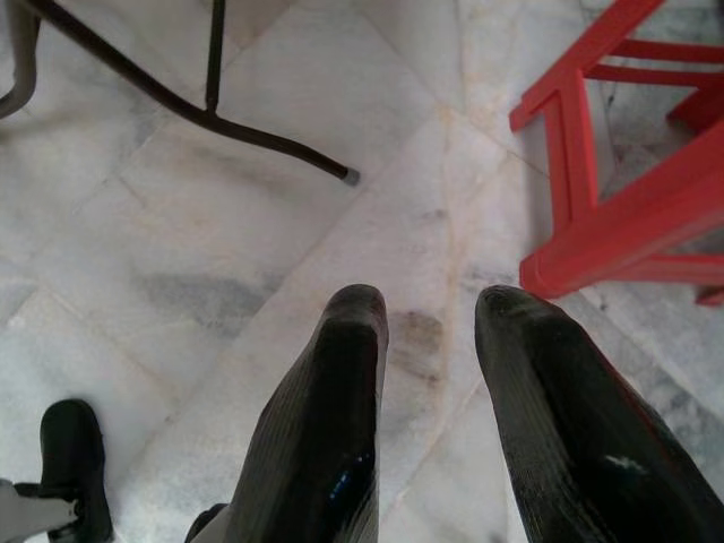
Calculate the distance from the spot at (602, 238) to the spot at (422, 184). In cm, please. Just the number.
29.8
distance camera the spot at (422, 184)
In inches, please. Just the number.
30.1
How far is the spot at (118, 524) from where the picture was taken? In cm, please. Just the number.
60.5
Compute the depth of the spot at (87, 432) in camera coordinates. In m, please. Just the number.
0.608
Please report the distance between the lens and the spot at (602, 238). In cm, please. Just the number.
56.6
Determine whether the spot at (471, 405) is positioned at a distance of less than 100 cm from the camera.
yes
